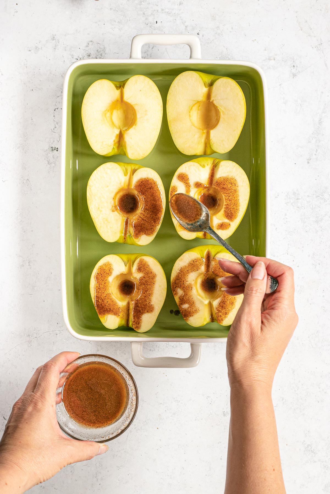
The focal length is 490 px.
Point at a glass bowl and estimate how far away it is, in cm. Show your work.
Location: (98, 431)
Opposite edges: (86, 440), (109, 357)
Span in the image = √((109 - 86)² + (440 - 357)²) = 86 px
Physical span ≈ 8.6 cm
Distance = focal length · physical span / span in the image = 490 · 8.6 / 86 = 49.0 cm
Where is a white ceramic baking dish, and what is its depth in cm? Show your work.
Location: (80, 175)
Opposite edges: (118, 340), (187, 36)
Span in the image = √((187 - 118)² + (340 - 36)²) = 312 px
Physical span ≈ 33.0 cm
Distance = focal length · physical span / span in the image = 490 · 33.0 / 312 = 51.8 cm
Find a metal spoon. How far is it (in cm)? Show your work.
Location: (206, 227)
Opposite edges: (172, 197), (275, 289)
Span in the image = √((275 - 172)² + (289 - 197)²) = 138 px
Physical span ≈ 13.7 cm
Distance = focal length · physical span / span in the image = 490 · 13.7 / 138 = 48.6 cm
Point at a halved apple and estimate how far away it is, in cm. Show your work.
Location: (205, 113)
Opposite edges: (194, 71), (214, 151)
Span in the image = √((214 - 194)² + (151 - 71)²) = 82 px
Physical span ≈ 8.6 cm
Distance = focal length · physical span / span in the image = 490 · 8.6 / 82 = 51.4 cm
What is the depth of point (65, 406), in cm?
49.2
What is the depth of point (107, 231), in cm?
51.1
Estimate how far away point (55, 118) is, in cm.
54.0
